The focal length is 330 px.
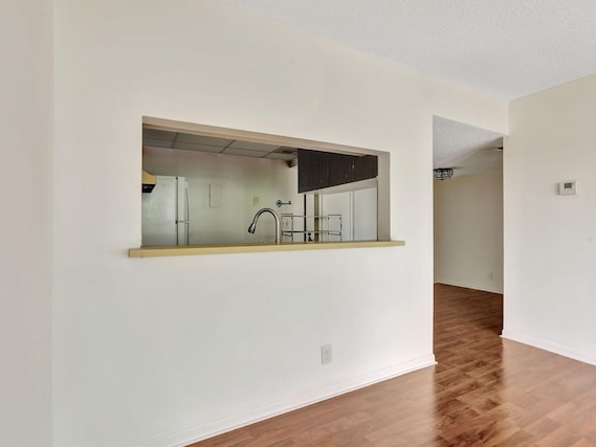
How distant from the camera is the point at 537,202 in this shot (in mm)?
3134

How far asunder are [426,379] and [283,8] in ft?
8.86

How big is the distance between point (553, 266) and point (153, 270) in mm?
3403

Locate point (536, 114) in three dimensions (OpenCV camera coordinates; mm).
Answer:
(2322, -1058, 3127)

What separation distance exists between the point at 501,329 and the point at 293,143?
324 cm

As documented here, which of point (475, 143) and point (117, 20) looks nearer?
point (117, 20)

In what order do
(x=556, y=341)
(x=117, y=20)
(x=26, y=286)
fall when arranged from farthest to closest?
(x=556, y=341)
(x=117, y=20)
(x=26, y=286)

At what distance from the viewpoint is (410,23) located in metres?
2.04

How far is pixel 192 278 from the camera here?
177 centimetres

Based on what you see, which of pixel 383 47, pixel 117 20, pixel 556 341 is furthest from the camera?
pixel 556 341

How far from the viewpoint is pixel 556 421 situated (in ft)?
6.21

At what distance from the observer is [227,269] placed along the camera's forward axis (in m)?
1.87

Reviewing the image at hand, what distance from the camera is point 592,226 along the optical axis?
2735mm

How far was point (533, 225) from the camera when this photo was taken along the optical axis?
125 inches

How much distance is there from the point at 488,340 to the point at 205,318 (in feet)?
9.63

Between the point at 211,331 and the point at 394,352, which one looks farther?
the point at 394,352

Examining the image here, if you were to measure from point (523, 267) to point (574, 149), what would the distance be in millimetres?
1191

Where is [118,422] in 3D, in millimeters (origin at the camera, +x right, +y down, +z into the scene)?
(-869, 967, 1615)

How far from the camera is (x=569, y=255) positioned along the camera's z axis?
2.90m

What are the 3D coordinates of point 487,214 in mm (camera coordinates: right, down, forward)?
(3443, -170, 5862)

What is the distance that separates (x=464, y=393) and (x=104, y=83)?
283 centimetres

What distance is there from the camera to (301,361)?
2102 millimetres

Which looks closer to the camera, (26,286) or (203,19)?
(26,286)
